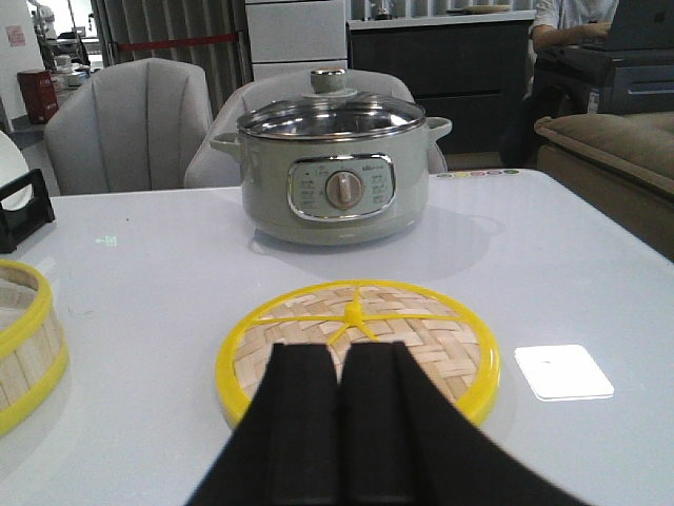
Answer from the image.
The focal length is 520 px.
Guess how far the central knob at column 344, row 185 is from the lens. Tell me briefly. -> 56.3 centimetres from the camera.
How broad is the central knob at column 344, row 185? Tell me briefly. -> Something like 4.0 centimetres.
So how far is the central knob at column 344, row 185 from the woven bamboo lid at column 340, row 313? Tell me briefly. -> Just about 18.2 centimetres.
